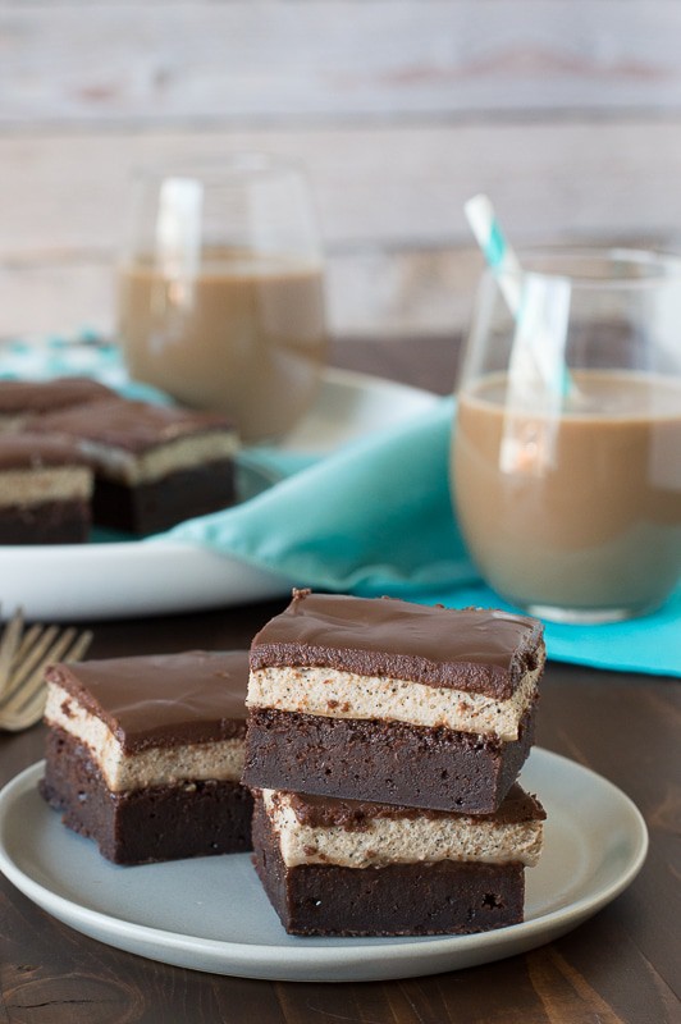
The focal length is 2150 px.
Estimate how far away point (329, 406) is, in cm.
108.6
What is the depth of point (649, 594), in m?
0.77
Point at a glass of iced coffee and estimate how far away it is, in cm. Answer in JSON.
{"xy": [227, 289], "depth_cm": 97.0}
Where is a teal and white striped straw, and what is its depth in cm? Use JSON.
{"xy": [517, 296], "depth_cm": 74.5}
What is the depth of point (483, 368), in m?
0.77
